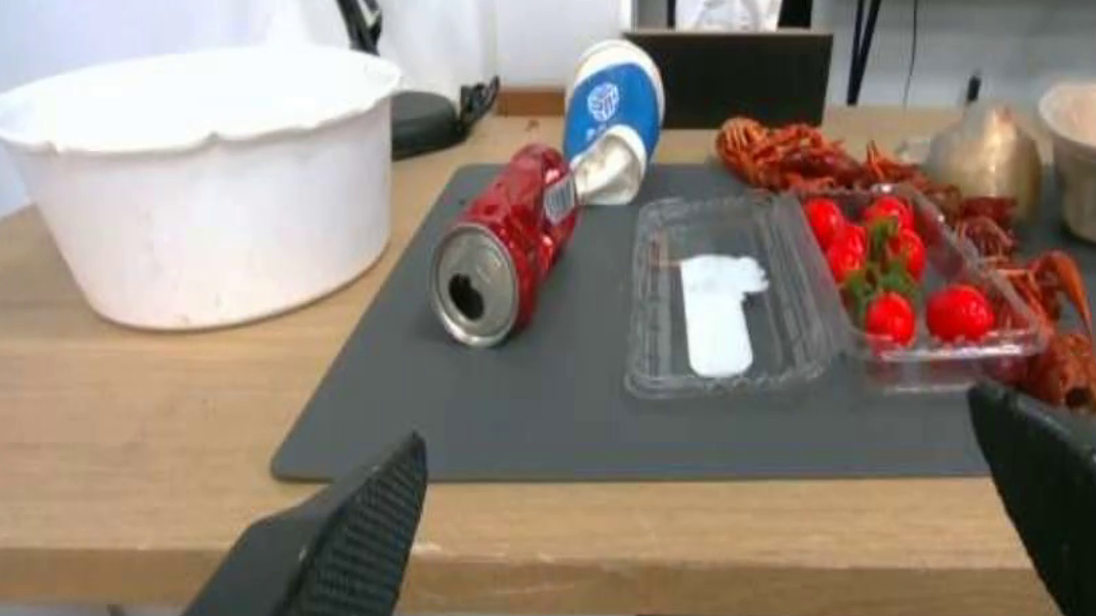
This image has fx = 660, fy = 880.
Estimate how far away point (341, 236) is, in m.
0.41
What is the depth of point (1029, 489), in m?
0.10
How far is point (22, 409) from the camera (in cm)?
33.3
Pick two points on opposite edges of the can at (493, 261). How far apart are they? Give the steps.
Real size ~ 13.0 cm
Edge pixels: (457, 338), (548, 147)
Size in the image = sqrt((548 - 457)**2 + (338 - 147)**2) = 212 px
